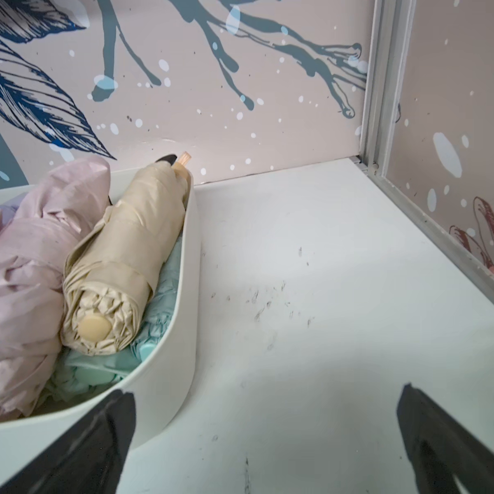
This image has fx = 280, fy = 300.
Gripper aimed at the beige umbrella @ [112, 268], within 0.05 m?
nope
Along the approach direction, how far must the gripper still advance to reach the beige umbrella @ [112, 268]?
0.069 m
